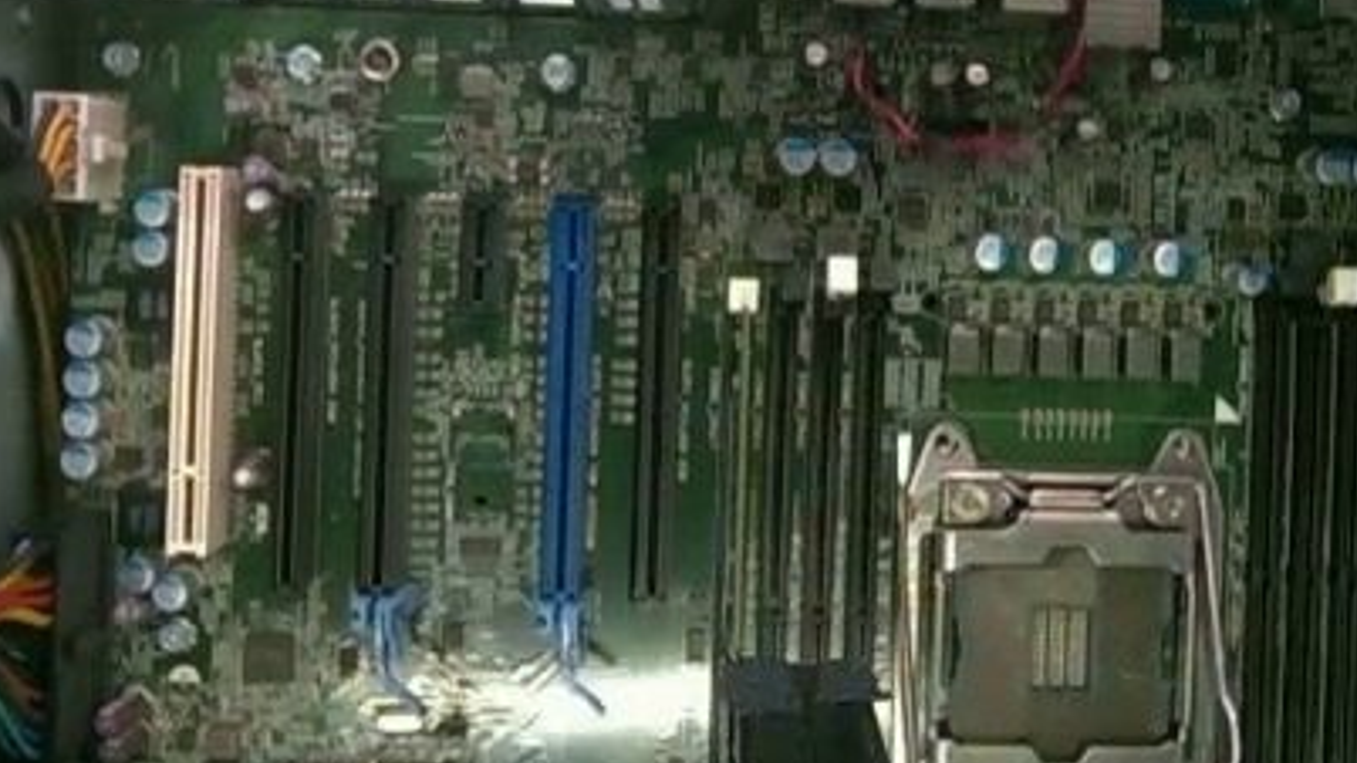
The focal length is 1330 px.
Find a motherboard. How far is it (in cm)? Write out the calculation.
Pixel: (538, 369)
Edges: (66, 477), (1269, 403)
Size in the image = sqrt((1269 - 66)^2 + (477 - 403)^2) = 1205 px
Real size ≈ 27.8 cm
Distance from the camera = focal length * real size / size in the image = 1330 * 27.8 / 1205 = 30.7 cm
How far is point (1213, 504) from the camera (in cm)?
31.3
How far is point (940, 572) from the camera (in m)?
0.307
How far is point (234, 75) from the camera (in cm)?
30.9
